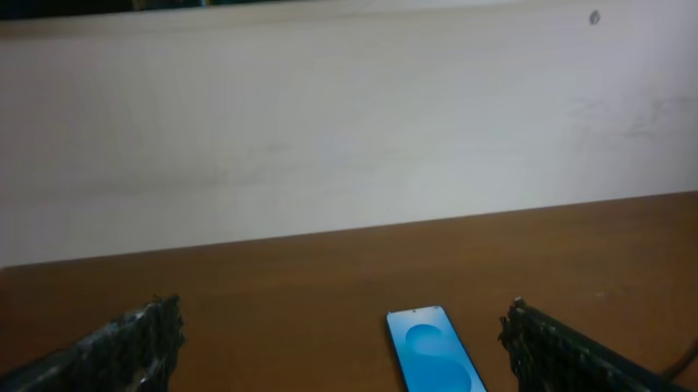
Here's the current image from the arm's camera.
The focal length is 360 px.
Prompt: Would you need to slide right to line up with the phone seen at (437, 365)?
Response: yes

Prompt: How far ahead, along the approach direction, is the phone seen at (437, 365) from the gripper fingers?
Response: I'd say 18.4 cm.

